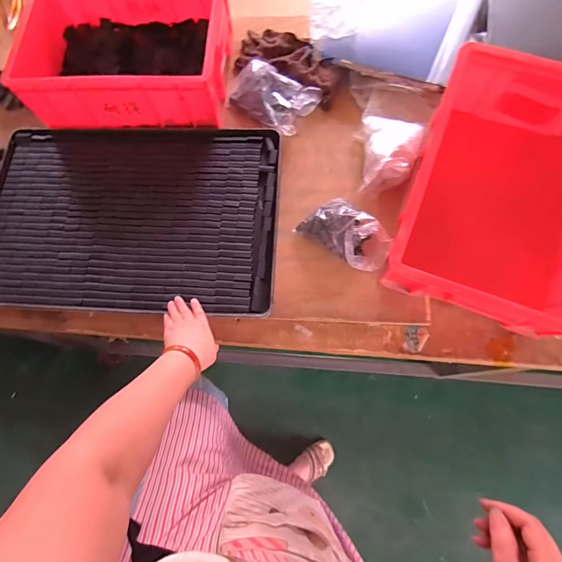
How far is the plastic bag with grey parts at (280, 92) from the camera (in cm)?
77.8
